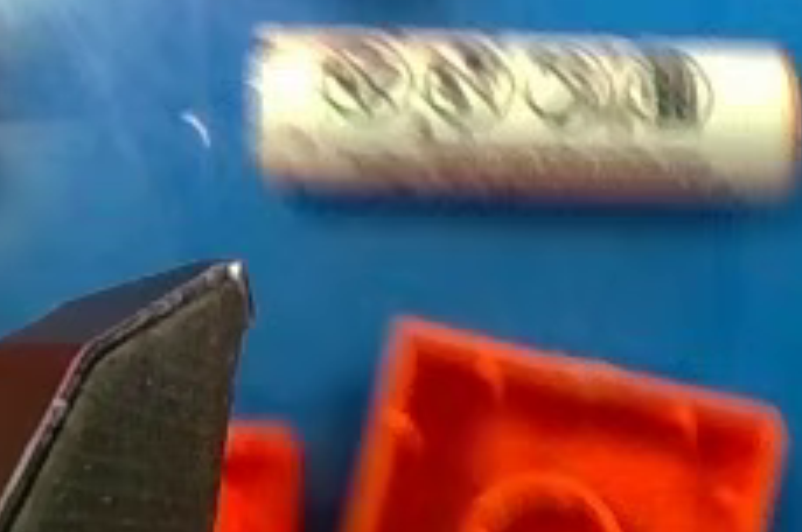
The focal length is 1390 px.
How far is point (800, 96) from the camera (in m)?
0.14
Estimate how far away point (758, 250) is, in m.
0.14
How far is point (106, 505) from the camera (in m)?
0.08
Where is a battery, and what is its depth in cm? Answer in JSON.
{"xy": [527, 120], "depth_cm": 12.6}
